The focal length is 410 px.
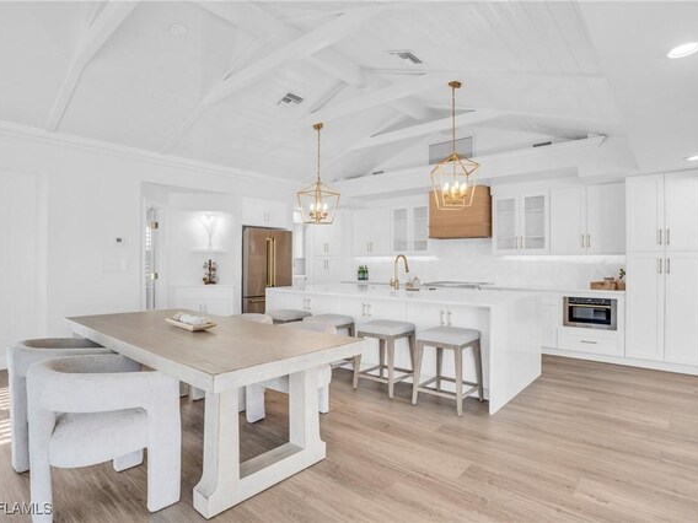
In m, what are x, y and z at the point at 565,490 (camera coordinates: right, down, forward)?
(1.15, 1.22, 2.14)

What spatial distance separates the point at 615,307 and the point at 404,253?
3.39 m

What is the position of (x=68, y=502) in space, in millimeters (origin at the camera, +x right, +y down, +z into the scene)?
(-1403, 1209, 2088)

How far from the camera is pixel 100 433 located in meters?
1.90

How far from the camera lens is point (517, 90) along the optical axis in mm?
3784

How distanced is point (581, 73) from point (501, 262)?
3583 mm

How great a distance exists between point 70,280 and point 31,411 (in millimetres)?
3436

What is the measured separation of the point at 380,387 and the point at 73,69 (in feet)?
13.3

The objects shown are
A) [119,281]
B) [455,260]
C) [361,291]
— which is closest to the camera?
[361,291]

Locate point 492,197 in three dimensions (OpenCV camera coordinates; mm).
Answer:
(2185, -982, 6180)

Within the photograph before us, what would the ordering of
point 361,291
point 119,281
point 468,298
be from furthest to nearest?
point 119,281, point 361,291, point 468,298

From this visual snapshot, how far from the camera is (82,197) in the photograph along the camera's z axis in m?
4.89

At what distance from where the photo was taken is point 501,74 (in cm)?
351

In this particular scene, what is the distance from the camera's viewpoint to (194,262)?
21.0 ft

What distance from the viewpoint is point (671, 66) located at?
2043 millimetres

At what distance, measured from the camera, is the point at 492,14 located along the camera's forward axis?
2.65 m

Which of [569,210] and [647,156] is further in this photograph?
[569,210]

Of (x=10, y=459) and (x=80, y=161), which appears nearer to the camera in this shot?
(x=10, y=459)

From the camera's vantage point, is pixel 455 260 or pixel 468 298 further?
pixel 455 260

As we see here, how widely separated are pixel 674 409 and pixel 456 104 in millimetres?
3824

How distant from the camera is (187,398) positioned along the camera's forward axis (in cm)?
360

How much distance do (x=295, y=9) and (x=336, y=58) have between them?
109 cm

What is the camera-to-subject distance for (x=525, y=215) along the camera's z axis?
5865 mm
